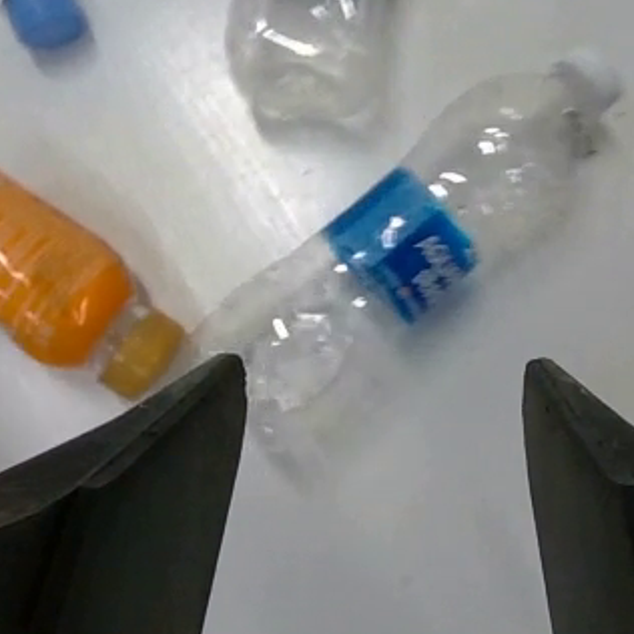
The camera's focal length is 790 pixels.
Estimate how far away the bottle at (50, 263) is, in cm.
32.1
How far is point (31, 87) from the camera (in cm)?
38.7
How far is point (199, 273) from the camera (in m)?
0.375
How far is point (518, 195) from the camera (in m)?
0.376
